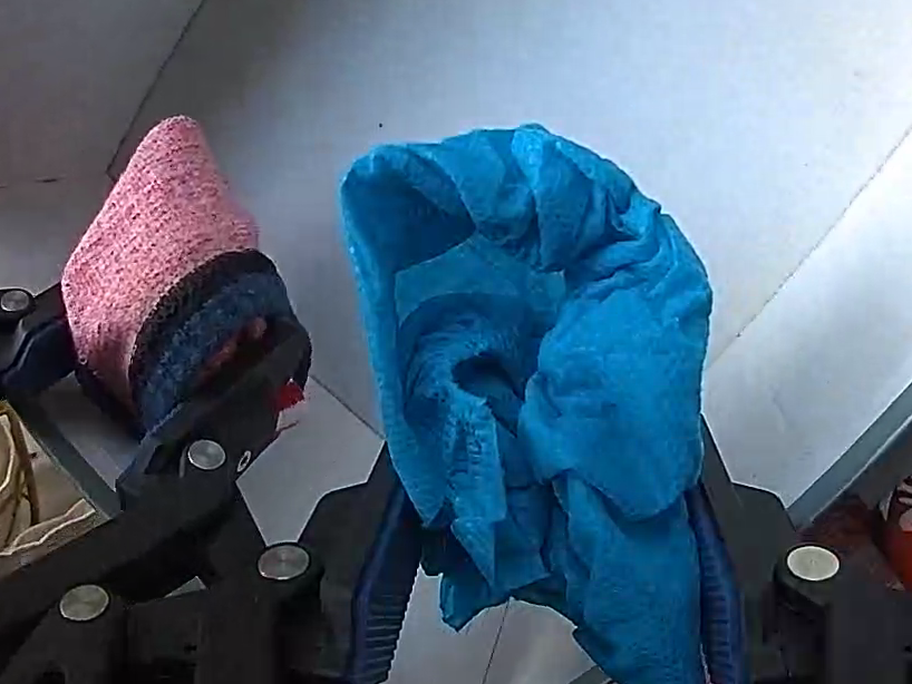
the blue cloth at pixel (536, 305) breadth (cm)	4
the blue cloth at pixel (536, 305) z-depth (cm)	9
